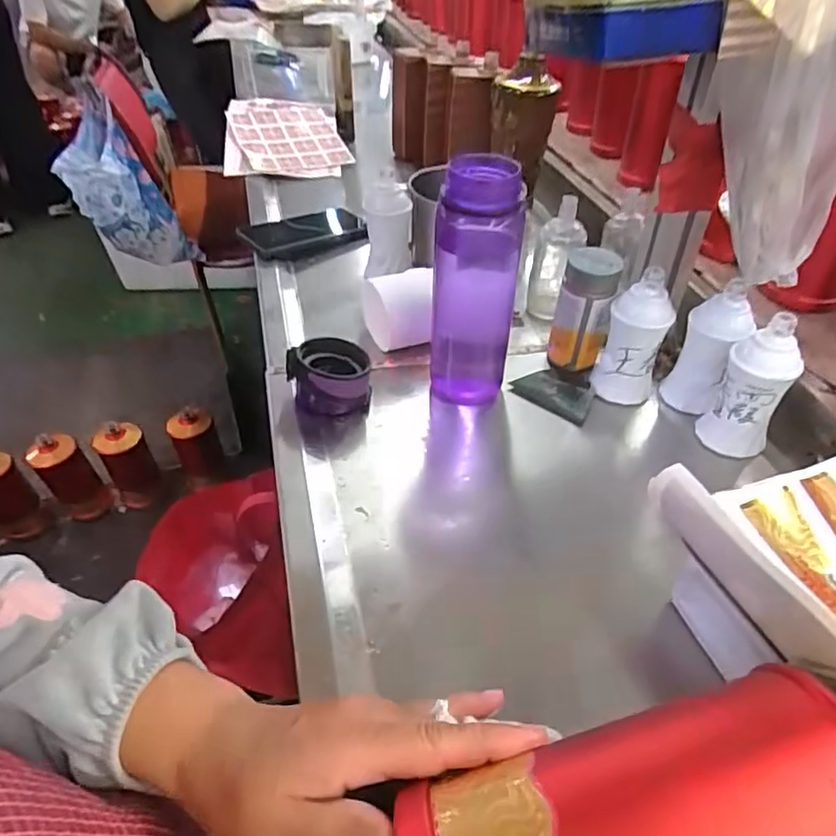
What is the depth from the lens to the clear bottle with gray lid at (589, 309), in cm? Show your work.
Edge pixels: (599, 246), (568, 372)
Physical size parallel to the image plane ≈ 12.8 cm
Apparent size = sqrt((599 - 568)^2 + (372 - 246)^2) = 130 px
Focal length ≈ 590 px
Distance = focal length * physical size / apparent size = 590 * 12.8 / 130 = 58.1 cm
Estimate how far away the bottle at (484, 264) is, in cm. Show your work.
Edge pixels: (486, 153), (465, 405)
Physical size parallel to the image plane ≈ 22.3 cm
Apparent size = sqrt((486 - 465)^2 + (405 - 153)^2) = 253 px
Distance = focal length * physical size / apparent size = 590 * 22.3 / 253 = 52.0 cm
